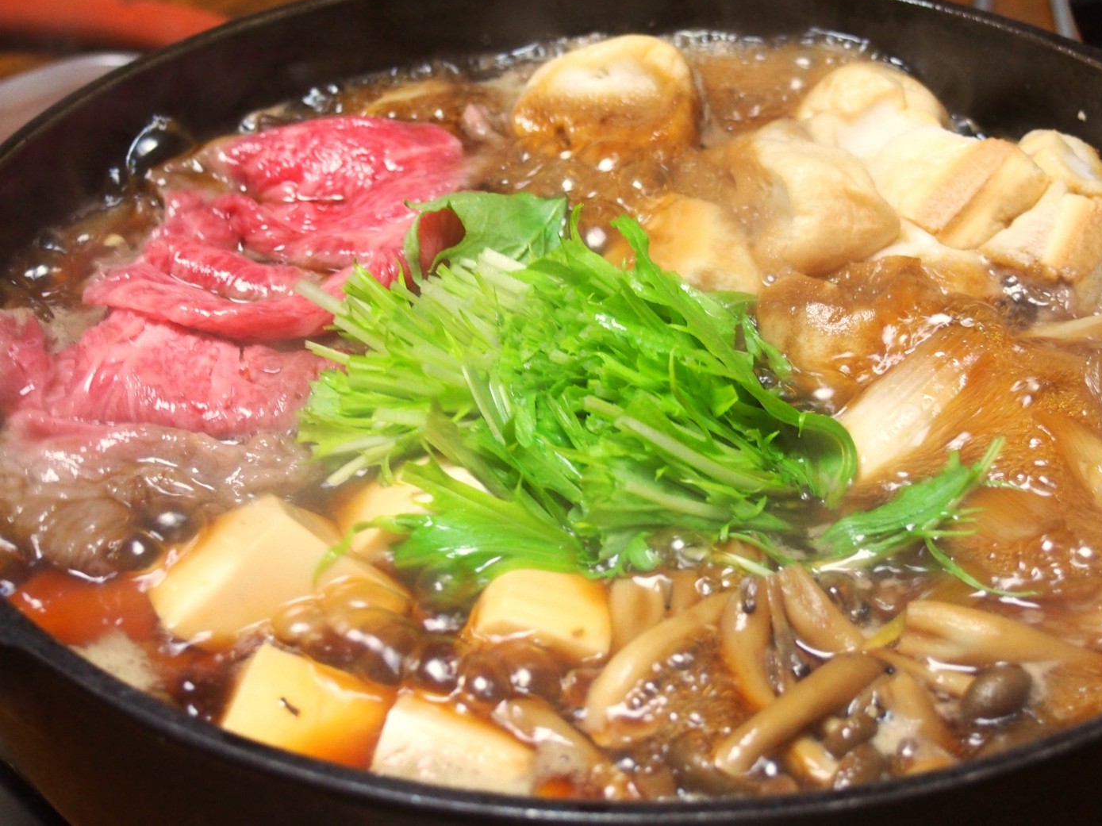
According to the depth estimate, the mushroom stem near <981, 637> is 27.8 centimetres from the camera.
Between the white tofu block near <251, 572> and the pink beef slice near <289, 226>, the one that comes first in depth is the white tofu block.
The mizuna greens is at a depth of 30.5 centimetres.
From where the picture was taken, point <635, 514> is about 29.6 centimetres away.
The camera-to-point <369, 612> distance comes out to 28.7 centimetres.
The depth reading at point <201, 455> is 31.2 centimetres.
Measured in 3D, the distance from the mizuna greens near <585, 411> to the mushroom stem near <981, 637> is 8.1 centimetres.
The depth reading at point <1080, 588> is 29.0 centimetres.
